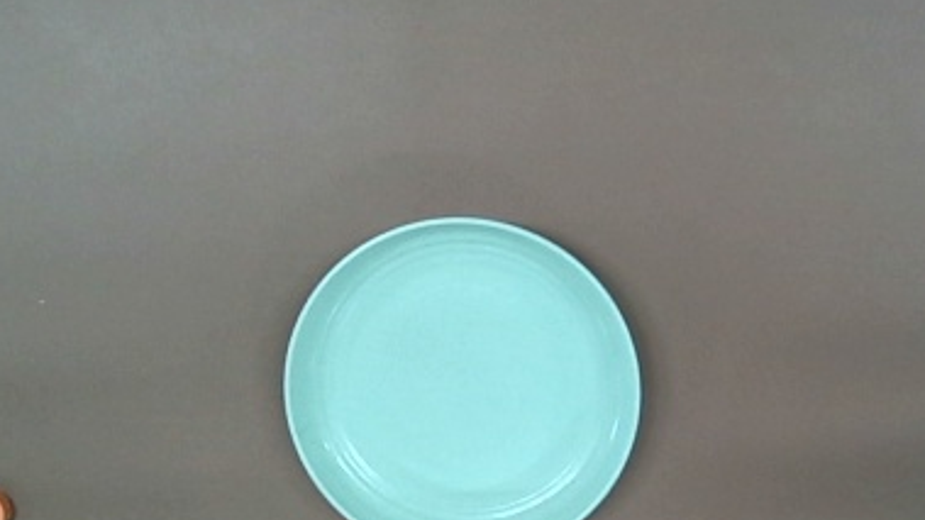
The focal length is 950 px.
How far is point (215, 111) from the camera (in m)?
0.524
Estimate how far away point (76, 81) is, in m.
0.523
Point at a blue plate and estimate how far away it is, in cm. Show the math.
Pixel: (460, 364)
Edge pixels: (306, 468), (618, 311)
Apparent size = sqrt((618 - 306)^2 + (468 - 311)^2) = 349 px
True size ≈ 20.0 cm
Distance from the camera = focal length * true size / apparent size = 950 * 20.0 / 349 = 54.4 cm
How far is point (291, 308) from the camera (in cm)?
54.5
